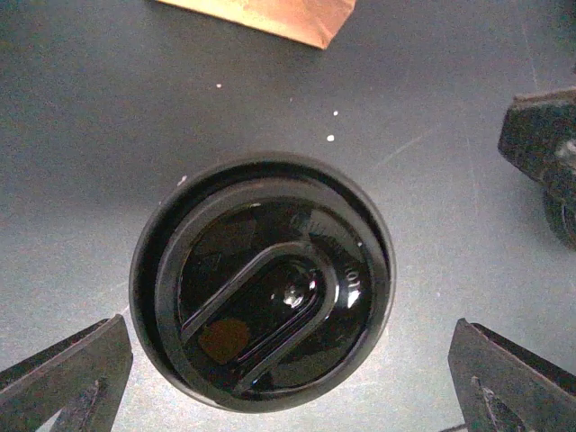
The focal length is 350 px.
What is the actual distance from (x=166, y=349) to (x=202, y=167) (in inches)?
5.54

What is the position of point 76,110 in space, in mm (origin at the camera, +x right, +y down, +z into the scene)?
(-125, -64, 206)

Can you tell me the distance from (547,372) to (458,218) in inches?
8.37

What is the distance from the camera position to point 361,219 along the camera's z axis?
11.0cm

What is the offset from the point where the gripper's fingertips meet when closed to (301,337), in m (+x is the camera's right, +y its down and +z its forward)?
(0.003, 0.003, 0.012)

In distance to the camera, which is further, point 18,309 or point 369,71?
point 369,71

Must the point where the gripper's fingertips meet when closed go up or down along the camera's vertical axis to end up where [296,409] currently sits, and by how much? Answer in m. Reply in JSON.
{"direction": "down", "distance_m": 0.095}

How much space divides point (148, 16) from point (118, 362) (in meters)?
0.208

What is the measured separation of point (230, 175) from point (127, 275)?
0.139 m

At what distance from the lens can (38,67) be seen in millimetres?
202

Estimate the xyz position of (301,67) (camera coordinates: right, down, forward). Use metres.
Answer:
(0.008, -0.101, 0.234)

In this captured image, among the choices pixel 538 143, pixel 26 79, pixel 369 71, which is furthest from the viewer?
pixel 369 71

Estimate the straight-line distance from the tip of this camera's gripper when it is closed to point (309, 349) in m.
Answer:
0.019

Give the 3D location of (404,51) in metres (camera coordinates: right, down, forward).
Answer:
(0.082, -0.119, 0.249)

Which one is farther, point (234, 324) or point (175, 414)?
point (175, 414)

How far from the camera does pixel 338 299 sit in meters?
0.110

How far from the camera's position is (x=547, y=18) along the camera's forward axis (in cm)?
27.3

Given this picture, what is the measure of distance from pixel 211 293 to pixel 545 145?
0.097m

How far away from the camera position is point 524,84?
0.886ft

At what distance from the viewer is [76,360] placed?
7.2 cm

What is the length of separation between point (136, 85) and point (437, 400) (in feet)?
0.984

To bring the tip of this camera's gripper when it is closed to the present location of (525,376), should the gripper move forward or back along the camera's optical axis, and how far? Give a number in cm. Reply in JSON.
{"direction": "back", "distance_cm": 3.1}

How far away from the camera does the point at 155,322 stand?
0.341ft

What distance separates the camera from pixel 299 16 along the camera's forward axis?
0.215 meters

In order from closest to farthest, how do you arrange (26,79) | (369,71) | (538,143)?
(538,143)
(26,79)
(369,71)

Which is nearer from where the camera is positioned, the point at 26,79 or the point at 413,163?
the point at 26,79

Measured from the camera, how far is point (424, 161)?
253 millimetres
